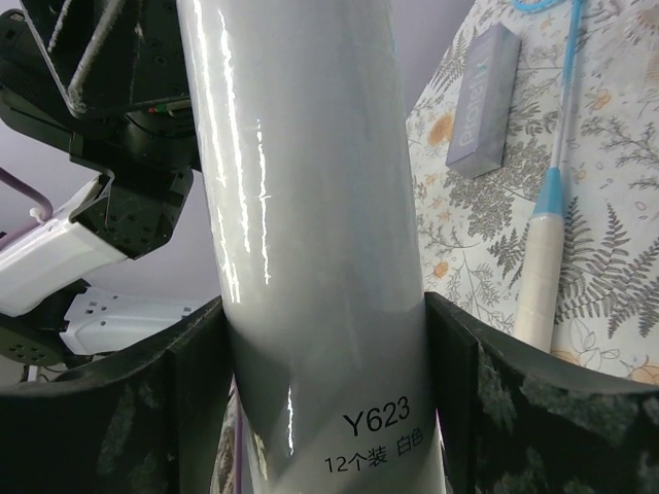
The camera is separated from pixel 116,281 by 0.743 metres.
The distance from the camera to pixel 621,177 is 0.284 metres.
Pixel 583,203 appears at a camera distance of 0.304 metres.
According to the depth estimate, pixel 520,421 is 0.072 metres from the camera.
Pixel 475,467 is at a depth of 0.096 metres.
